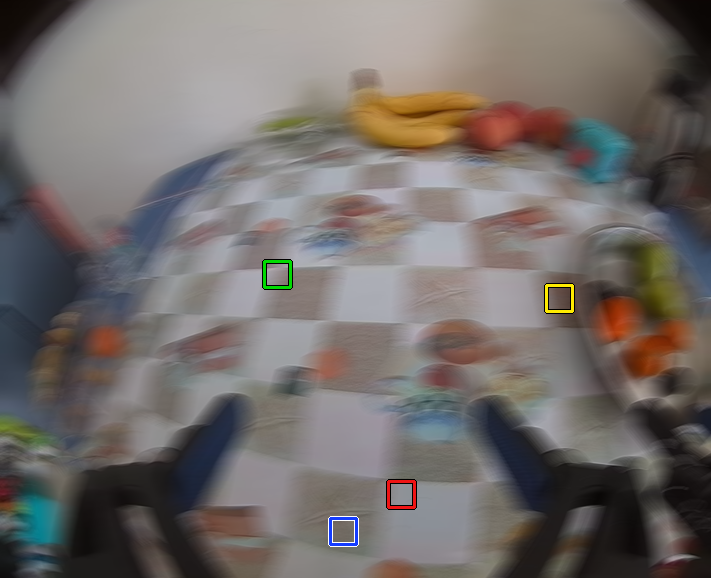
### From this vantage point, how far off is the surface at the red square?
About 14.8cm.

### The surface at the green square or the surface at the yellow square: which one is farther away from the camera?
The surface at the green square.

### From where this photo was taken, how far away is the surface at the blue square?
About 13.6cm.

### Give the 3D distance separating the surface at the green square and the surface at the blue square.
About 24.2cm.

